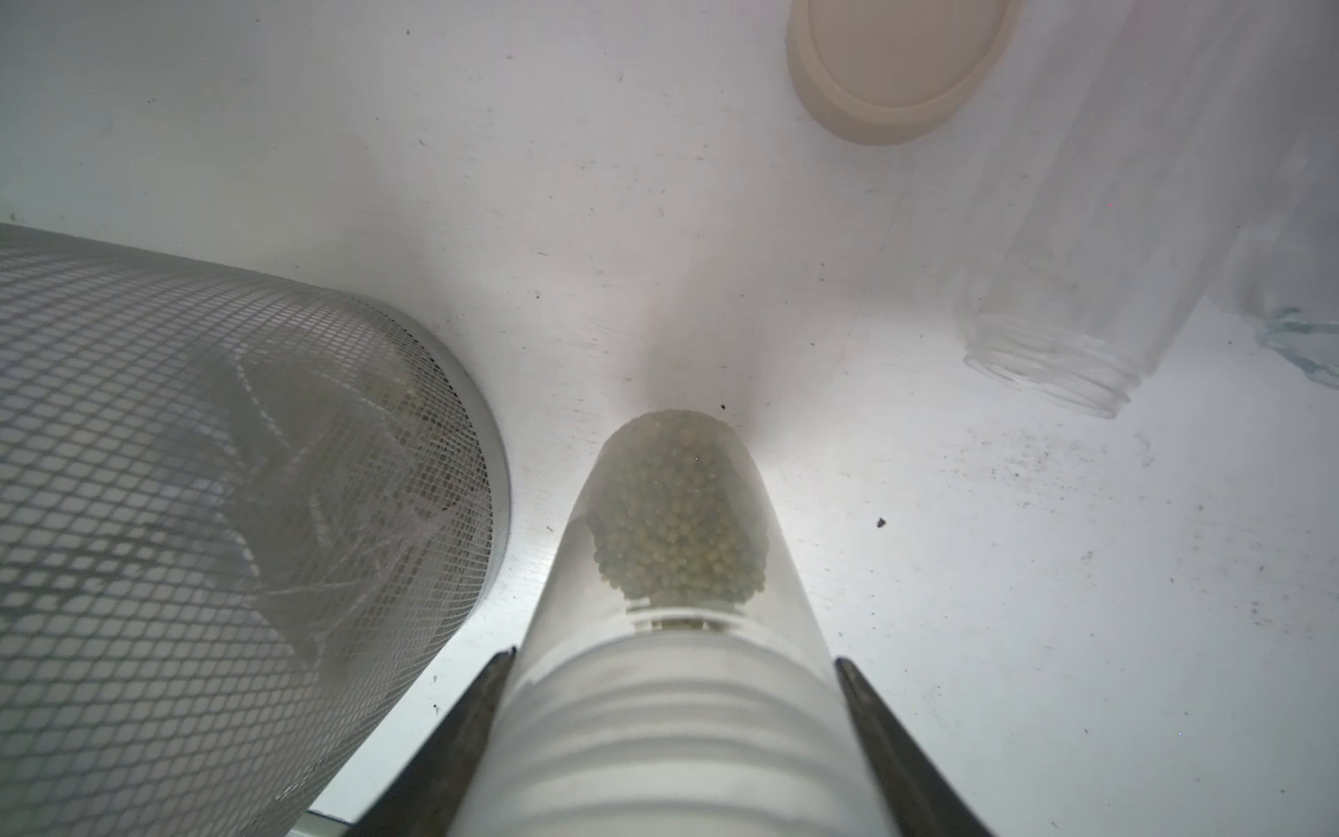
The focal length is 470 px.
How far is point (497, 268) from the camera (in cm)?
22.2
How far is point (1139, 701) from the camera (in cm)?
21.0
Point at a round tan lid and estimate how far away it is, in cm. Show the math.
Position in the image: (890, 62)
Opposite edges: (790, 72), (987, 72)
Apparent size = 987 − 790 = 197 px
Actual size ≈ 7.2 cm
Depth = focal length × actual size ÷ apparent size = 470 × 7.2 ÷ 197 = 17.2 cm
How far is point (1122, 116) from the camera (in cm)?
18.0
